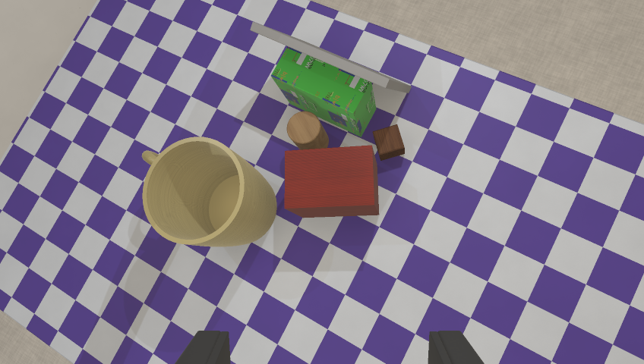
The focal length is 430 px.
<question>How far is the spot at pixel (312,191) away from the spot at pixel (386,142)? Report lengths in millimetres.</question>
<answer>101 mm</answer>
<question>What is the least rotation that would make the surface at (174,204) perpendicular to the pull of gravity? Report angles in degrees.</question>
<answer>88 deg</answer>
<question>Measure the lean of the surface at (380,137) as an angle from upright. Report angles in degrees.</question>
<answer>90 deg</answer>
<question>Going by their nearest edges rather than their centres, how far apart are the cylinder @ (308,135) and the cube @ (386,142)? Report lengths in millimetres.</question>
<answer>51 mm</answer>
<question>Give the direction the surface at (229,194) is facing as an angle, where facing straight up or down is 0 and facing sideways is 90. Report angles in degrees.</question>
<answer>0 deg</answer>
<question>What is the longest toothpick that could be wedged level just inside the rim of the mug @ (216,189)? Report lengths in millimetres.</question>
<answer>88 mm</answer>
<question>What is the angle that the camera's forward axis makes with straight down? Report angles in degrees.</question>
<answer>16 deg</answer>
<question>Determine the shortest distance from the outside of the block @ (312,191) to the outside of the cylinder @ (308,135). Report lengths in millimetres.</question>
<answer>13 mm</answer>
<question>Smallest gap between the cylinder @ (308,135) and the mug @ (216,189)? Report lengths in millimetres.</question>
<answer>47 mm</answer>
